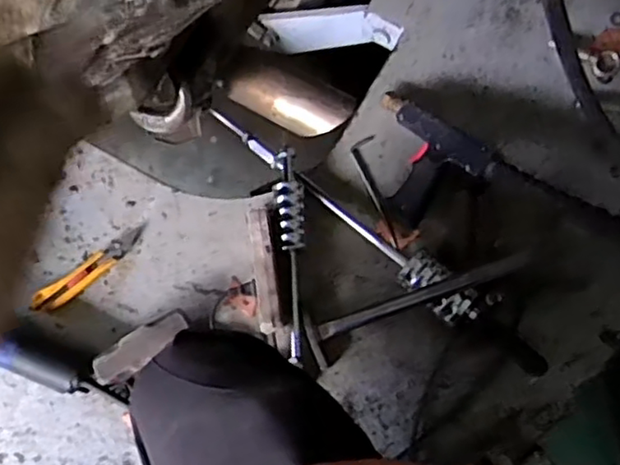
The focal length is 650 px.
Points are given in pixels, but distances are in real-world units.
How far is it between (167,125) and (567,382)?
69.3 cm

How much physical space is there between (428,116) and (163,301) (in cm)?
46.5

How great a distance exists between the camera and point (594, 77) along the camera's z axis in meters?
1.021

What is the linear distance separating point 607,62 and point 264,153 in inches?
21.17

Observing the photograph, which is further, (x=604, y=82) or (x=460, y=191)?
(x=604, y=82)

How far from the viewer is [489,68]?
1.031 metres

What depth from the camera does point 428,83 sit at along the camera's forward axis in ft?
3.351

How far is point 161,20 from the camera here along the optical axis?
42.0cm

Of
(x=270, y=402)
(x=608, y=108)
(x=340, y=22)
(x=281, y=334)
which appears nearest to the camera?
(x=270, y=402)

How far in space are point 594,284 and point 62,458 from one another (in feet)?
2.494

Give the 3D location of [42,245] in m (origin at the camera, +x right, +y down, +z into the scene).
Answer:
(-0.391, 0.019, 0.950)

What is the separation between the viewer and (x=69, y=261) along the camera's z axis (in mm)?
947

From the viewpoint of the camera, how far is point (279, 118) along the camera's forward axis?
2.216ft

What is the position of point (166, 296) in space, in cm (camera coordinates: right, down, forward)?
(-20.6, 9.2, 93.6)

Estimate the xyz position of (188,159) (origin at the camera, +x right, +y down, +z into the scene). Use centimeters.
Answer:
(-28.7, -17.2, 153.7)

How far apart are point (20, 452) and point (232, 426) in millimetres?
456

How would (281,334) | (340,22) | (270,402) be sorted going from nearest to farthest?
1. (270,402)
2. (281,334)
3. (340,22)

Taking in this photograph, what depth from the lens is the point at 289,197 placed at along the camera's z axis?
92.5 centimetres

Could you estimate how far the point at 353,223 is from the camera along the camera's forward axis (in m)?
0.936

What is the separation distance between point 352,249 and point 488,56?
1.264 feet

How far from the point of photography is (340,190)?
95.6 cm

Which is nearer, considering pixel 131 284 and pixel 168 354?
pixel 168 354

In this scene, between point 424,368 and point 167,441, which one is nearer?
point 167,441
